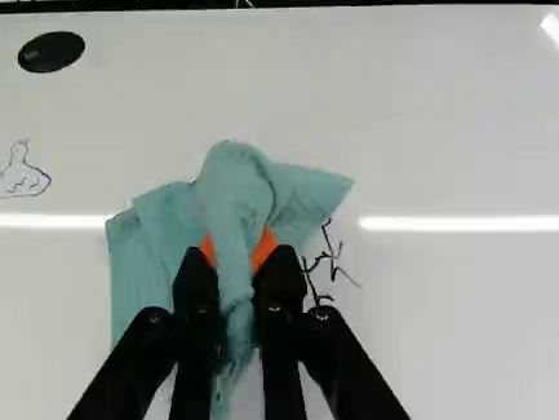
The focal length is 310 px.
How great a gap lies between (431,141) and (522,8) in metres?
0.35

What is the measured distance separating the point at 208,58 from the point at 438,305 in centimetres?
37.5

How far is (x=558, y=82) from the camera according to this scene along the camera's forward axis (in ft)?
1.39

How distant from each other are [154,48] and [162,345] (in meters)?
0.41

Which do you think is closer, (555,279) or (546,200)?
(555,279)

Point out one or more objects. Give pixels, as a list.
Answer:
- towel [235, 193]

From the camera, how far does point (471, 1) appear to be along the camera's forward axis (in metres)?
0.51

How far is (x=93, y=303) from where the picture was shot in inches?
9.54

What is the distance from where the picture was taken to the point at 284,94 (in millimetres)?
371

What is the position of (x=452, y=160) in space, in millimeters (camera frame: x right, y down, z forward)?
(181, -54, 349)

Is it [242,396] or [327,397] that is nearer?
[327,397]

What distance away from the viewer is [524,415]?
248mm

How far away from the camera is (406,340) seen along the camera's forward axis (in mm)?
262

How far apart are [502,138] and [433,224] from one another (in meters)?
0.15

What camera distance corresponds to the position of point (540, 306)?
0.941 ft

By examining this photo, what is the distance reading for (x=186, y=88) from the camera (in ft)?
1.19

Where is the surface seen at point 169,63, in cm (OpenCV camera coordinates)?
(-14.5, -19.4, 37.9)

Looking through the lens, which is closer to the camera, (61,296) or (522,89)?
(61,296)
